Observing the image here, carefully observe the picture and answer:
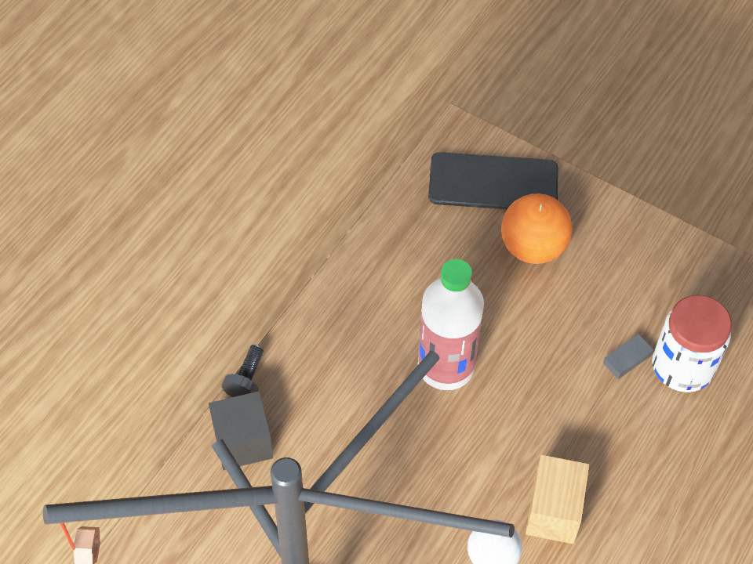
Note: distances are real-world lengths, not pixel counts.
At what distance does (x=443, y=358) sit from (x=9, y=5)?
1516 mm

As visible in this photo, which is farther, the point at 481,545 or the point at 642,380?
the point at 642,380

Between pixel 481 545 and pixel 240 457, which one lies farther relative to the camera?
pixel 240 457

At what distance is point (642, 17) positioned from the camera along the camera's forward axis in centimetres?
265.5

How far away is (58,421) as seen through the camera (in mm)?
2204

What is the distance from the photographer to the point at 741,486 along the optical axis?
4.872 feet

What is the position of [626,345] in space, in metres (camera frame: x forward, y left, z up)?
(1.557, -0.273, -0.070)

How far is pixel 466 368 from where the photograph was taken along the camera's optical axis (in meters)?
1.51

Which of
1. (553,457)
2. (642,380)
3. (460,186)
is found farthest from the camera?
(460,186)

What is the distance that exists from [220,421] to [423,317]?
0.766 feet

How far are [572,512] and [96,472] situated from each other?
3.203 feet

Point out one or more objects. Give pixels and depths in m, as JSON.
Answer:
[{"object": "phone", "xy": [489, 179], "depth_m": 1.679}, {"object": "bolt", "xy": [245, 374], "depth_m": 1.519}]

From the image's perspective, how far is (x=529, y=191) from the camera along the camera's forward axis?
1670mm

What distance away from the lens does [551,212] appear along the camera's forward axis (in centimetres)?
157.7

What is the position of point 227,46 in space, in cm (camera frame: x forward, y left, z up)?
(260.7, 27.3, 43.1)

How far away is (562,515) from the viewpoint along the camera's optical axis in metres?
1.40

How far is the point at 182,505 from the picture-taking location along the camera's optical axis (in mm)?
1020

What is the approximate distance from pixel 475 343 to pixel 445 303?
87 millimetres
